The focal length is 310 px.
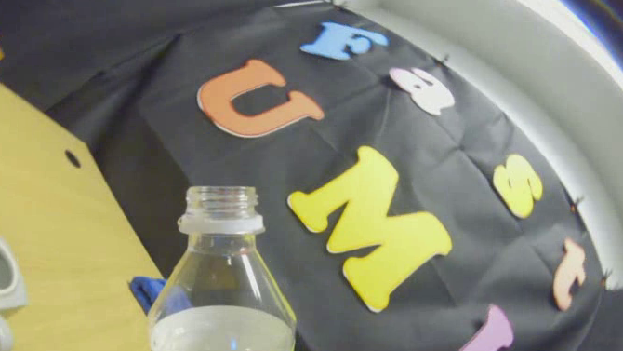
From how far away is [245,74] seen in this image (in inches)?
36.75

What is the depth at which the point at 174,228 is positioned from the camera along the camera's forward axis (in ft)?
2.045

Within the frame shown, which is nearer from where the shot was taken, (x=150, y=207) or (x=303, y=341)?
(x=303, y=341)

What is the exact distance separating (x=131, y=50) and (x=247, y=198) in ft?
3.637

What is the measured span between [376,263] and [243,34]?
102.7 centimetres

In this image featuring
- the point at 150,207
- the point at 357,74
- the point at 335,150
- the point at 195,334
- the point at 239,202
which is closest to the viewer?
the point at 195,334

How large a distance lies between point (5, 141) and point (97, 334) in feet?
1.375

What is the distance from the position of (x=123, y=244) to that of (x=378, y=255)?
581 mm

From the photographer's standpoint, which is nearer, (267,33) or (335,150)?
(335,150)

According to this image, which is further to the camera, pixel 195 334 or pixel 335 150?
pixel 335 150

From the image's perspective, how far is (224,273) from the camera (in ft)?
0.318

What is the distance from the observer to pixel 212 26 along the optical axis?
40.03 inches

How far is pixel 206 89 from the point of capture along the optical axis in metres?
0.871

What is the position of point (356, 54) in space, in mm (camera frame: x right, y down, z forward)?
(212, -558, 1112)

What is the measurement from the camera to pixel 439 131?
0.956 metres

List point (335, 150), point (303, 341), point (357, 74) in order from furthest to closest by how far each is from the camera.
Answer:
point (357, 74) > point (335, 150) > point (303, 341)

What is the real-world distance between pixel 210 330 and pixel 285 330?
0.099ft

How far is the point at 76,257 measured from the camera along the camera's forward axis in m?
0.311

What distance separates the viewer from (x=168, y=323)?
0.272 feet

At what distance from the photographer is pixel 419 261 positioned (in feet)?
2.262

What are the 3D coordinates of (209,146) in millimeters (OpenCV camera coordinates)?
(-261, -93, 754)

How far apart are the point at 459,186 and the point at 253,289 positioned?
898 millimetres

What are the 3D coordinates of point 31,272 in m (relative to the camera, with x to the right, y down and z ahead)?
(-0.293, 0.099, 0.194)
